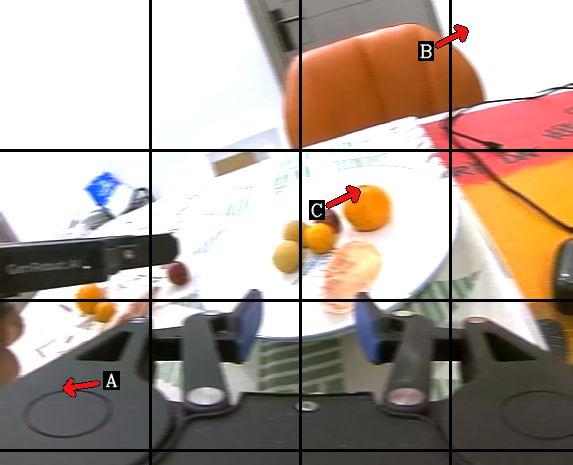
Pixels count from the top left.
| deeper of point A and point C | Point C |
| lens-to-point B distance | 1115mm |
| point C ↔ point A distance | 260mm |
